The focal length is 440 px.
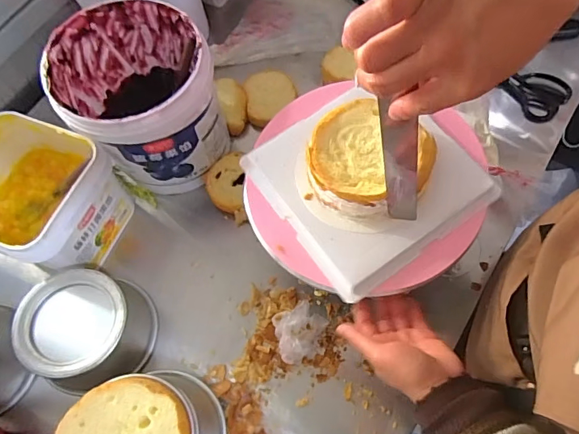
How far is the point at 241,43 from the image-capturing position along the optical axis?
798 mm

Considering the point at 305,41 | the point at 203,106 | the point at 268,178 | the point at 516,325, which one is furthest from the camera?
the point at 305,41

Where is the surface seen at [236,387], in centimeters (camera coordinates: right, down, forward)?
(-6.8, 22.3, 56.7)

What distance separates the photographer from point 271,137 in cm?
57.2

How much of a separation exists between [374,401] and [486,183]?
0.30 metres

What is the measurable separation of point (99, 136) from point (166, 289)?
21.7cm

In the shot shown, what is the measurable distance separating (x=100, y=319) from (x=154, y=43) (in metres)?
0.39

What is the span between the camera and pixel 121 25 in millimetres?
658

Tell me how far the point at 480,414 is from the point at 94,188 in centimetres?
52.0

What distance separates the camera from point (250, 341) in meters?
0.59

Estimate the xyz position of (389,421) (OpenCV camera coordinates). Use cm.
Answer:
(12.6, 25.8, 52.5)

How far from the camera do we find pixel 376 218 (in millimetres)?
496

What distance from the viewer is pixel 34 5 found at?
0.74 metres

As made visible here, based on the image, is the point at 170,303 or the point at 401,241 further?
the point at 170,303

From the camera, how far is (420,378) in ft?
1.27

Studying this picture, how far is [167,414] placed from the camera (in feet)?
1.49

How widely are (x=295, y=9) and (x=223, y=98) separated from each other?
0.760 feet

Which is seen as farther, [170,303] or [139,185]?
[139,185]

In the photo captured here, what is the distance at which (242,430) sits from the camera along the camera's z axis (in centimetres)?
54.1

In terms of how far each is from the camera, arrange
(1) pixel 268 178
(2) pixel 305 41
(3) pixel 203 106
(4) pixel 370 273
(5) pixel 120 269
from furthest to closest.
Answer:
(2) pixel 305 41
(5) pixel 120 269
(3) pixel 203 106
(1) pixel 268 178
(4) pixel 370 273

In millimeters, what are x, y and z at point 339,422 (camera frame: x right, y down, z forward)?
(64, 262, 534)

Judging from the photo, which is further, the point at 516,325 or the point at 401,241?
the point at 401,241

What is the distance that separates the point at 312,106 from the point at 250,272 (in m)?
0.24
